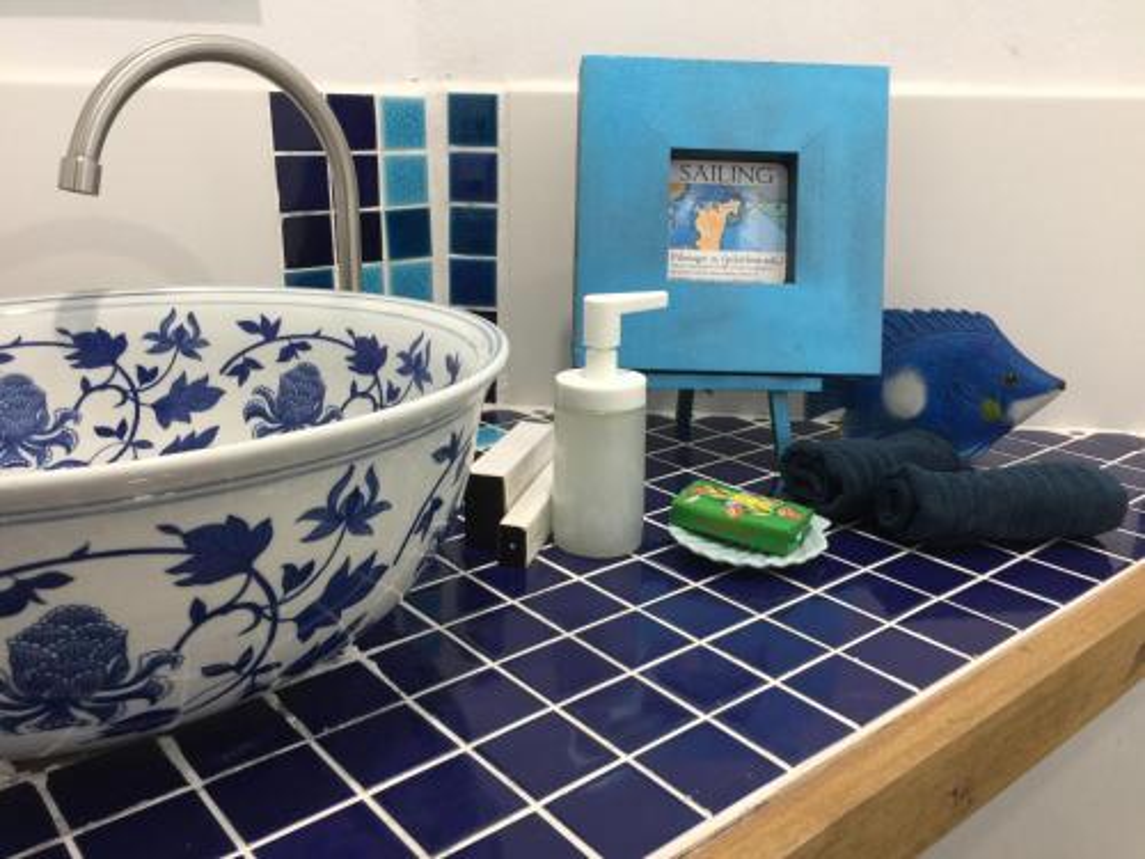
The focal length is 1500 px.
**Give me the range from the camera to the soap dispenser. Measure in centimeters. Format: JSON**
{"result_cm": 107.4}

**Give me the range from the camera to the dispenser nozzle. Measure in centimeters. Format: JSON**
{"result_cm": 106.9}

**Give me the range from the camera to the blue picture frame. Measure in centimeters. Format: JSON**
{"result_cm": 124.3}

